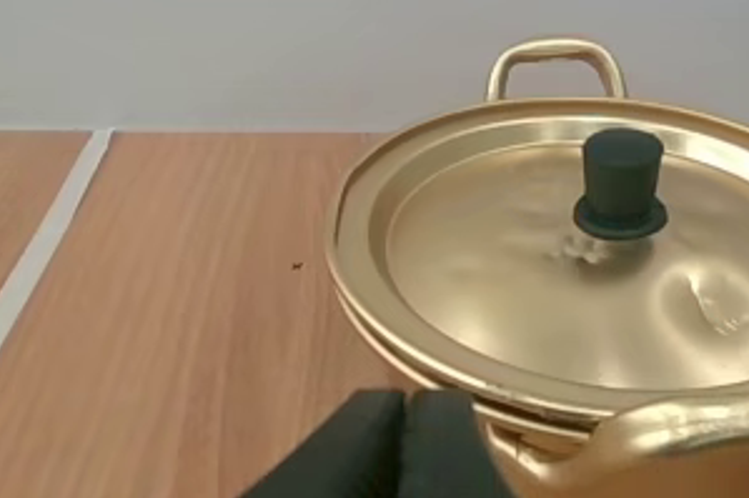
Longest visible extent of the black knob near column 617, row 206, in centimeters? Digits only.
3.2
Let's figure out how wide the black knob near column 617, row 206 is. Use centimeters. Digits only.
2.1
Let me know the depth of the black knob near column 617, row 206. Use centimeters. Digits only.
27.7
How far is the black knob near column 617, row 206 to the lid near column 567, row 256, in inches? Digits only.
0.8
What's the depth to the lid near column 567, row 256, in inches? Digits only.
10.6
